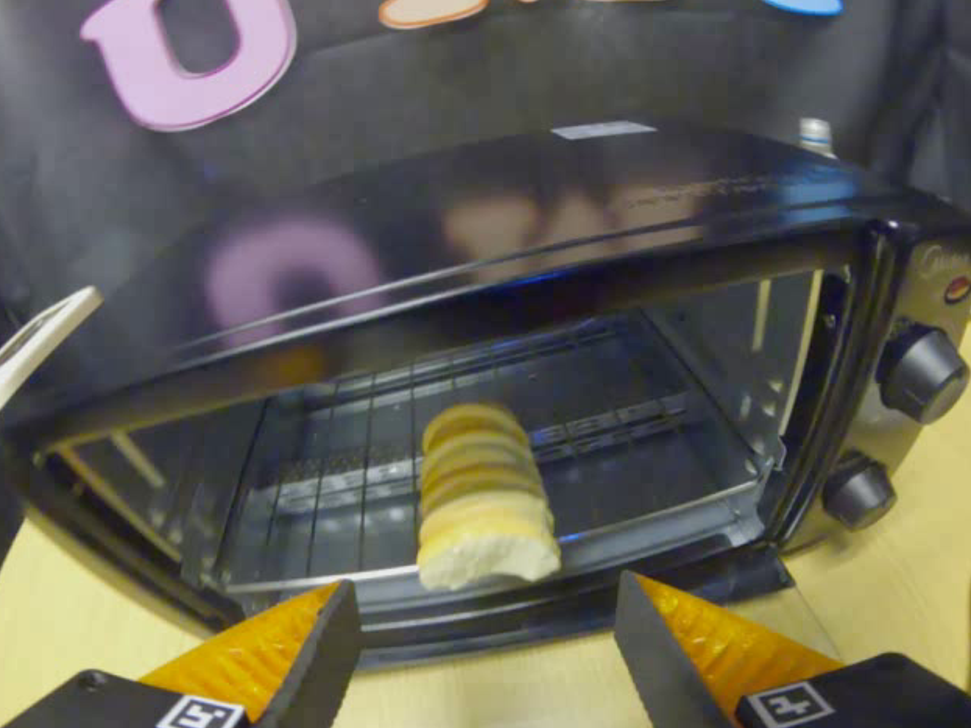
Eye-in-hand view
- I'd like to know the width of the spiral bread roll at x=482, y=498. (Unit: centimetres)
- roughly 4 centimetres
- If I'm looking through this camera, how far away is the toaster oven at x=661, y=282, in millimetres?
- Its depth is about 104 millimetres.
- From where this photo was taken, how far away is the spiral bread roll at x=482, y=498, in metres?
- 0.17 metres, roughly.
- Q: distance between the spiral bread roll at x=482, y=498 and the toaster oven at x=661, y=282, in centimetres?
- 10 centimetres
